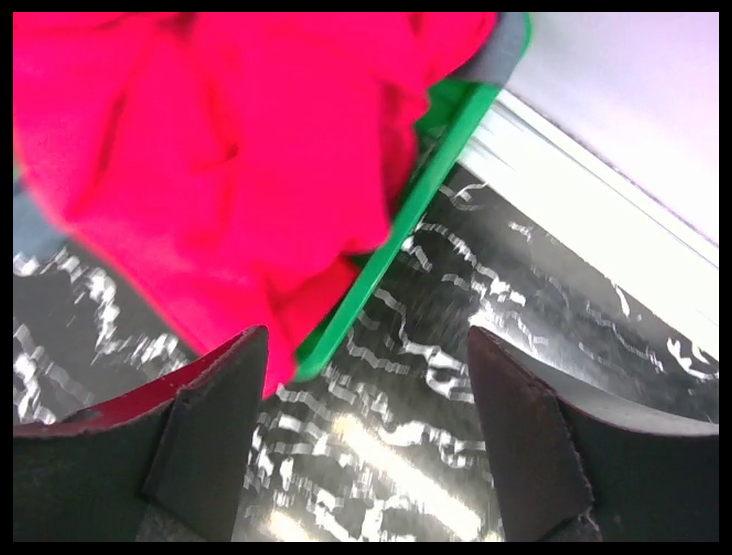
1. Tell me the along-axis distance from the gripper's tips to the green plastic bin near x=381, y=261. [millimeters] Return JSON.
{"estimate_mm": 87}
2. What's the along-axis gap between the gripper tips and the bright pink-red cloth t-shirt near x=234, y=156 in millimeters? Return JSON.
{"estimate_mm": 110}
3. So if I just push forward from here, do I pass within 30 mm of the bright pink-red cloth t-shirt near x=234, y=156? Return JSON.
{"estimate": false}
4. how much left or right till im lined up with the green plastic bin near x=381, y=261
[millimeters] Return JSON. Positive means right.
{"right_mm": 9}
